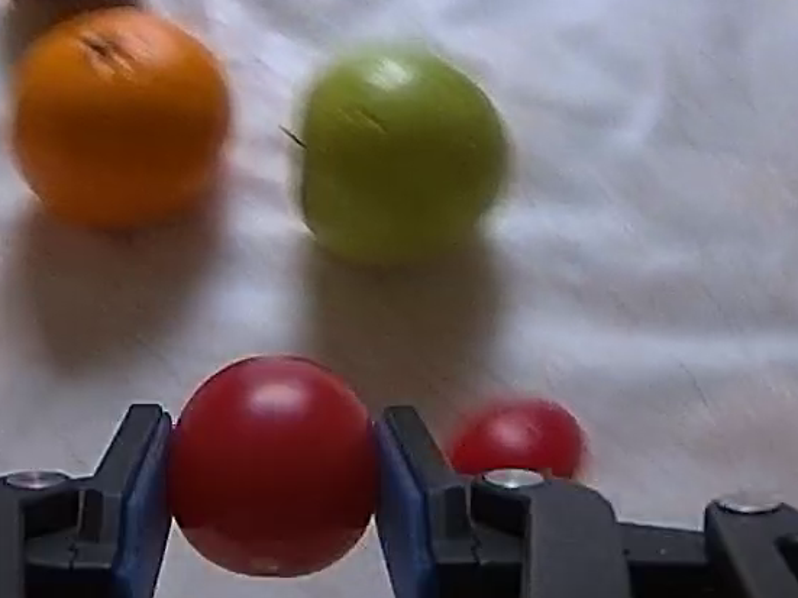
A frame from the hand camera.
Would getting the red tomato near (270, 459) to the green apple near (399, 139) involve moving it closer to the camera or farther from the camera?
Farther
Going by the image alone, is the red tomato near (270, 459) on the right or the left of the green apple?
Left
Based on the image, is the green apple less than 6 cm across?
Yes
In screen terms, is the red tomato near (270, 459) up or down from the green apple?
Down
